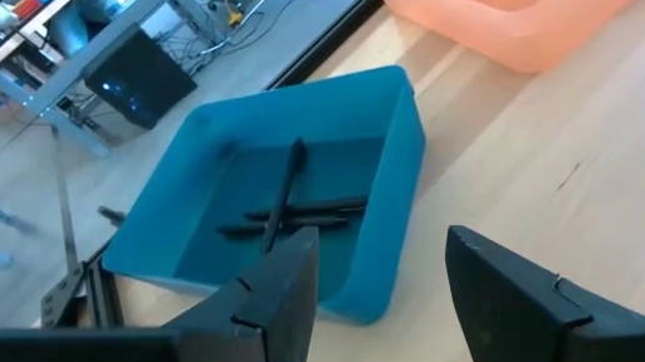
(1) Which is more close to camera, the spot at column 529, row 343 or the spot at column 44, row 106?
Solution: spot at column 529, row 343
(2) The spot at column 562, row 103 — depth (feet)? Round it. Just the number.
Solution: 1
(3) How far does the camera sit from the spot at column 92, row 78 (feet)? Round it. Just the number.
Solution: 9
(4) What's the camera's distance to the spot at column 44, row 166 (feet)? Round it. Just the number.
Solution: 11
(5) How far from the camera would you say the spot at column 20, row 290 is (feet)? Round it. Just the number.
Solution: 8
